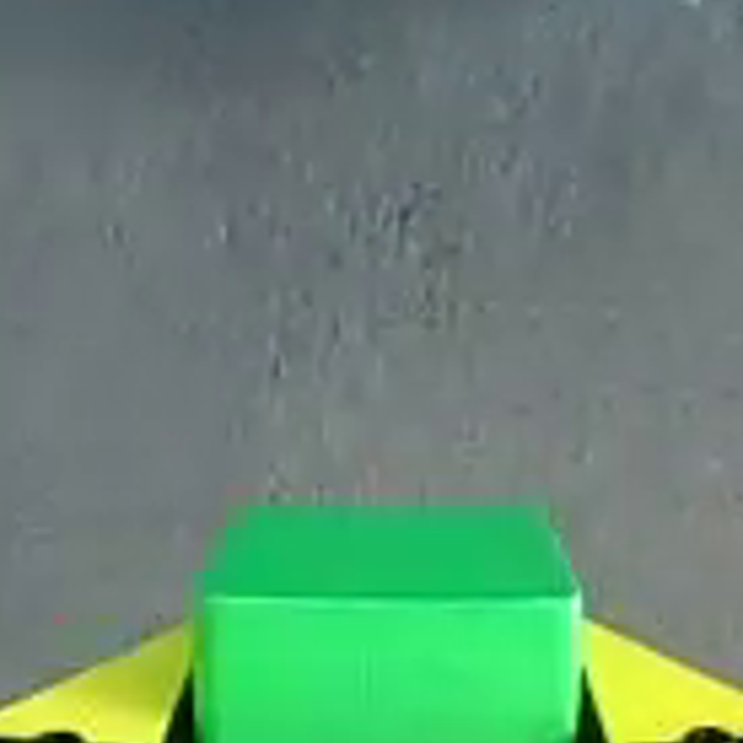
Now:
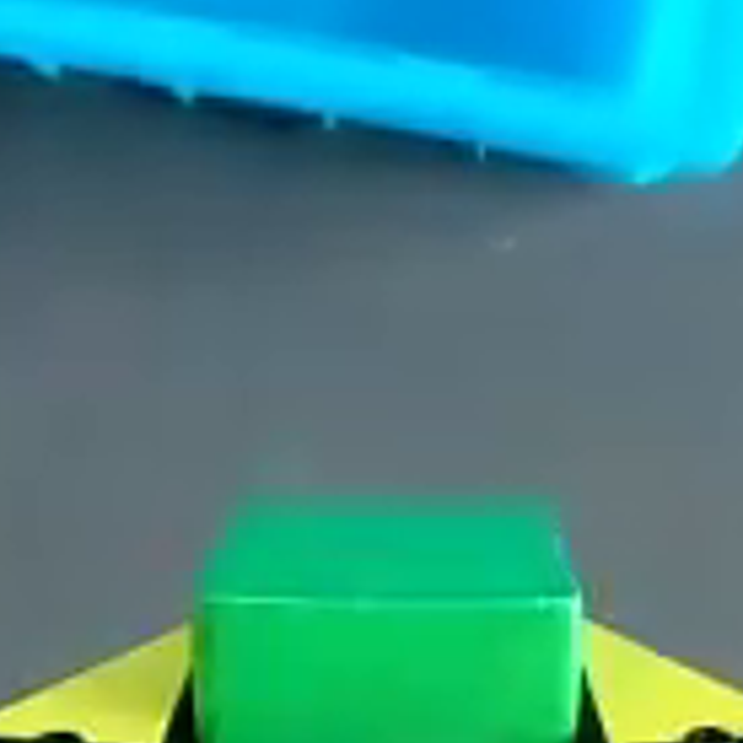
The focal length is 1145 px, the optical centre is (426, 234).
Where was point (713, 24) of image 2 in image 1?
out of view
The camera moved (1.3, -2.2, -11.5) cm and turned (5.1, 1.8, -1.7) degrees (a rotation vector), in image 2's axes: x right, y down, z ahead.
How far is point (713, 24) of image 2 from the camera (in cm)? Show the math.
In image 1: out of view, so can't triangulate
Depth ≈ 20.5 cm
